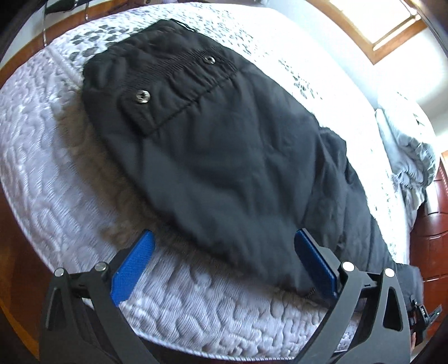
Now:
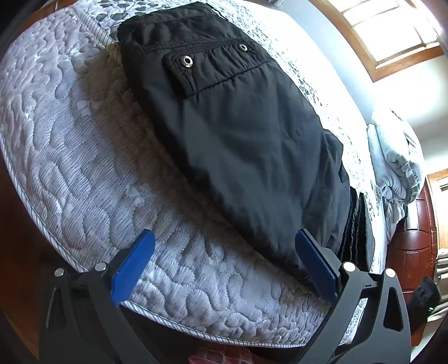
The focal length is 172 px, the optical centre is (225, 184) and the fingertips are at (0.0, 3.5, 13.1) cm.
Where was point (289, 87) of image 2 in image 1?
[271, 91]
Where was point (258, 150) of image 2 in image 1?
[234, 175]
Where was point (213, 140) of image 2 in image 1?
[180, 175]
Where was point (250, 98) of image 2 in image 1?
[220, 118]
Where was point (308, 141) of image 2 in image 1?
[299, 149]
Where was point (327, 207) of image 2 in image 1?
[326, 220]
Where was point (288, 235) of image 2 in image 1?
[281, 260]
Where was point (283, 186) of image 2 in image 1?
[269, 207]
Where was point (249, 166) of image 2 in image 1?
[225, 195]
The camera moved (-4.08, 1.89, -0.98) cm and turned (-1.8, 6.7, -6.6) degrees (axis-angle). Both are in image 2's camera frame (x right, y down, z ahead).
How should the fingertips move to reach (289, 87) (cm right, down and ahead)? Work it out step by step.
Same point in image 1: (271, 91)
Lens distortion: too large to triangulate
Depth by eye ≈ 19.9 cm
Right of the camera ≈ 8.9 cm
Down from the camera ≈ -13.4 cm
From the fingertips = (right, down, depth) - fingertips = (8.9, -13.4, 19.9) - (0.0, 3.5, 13.1) = (8.9, -16.9, 6.8) cm
Would the fingertips close on that exact spot? no
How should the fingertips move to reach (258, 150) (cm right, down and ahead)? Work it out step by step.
Same point in image 1: (234, 175)
Lens distortion: small
Without the rotation = (234, 175) rotated by (1.8, -6.7, 6.6) degrees = (215, 170)
Disparity in x = 215 - 258 = -43 px
Pixels from centre = 215 - 225 = -10 px
Depth = (focal length · move right - pixels from centre · move ahead) / disparity = (172 · (-4.08) - (-10) · (-0.98)) / (-43) = (-701.76 - 9.8) / (-43) = -711.56 / (-43) = 16.5 cm
Right of the camera = (x - centre x) · depth / focal length = (258 - 225) · 16.5 / 172 = 3.2 cm
Down from the camera = (y - centre y) · depth / focal length = (150 - 184) · 16.5 / 172 = -3.3 cm
From the fingertips = (right, down, depth) - fingertips = (3.2, -3.3, 16.5) - (0.0, 3.5, 13.1) = (3.2, -6.8, 3.4) cm
Would the fingertips close on that exact spot? no
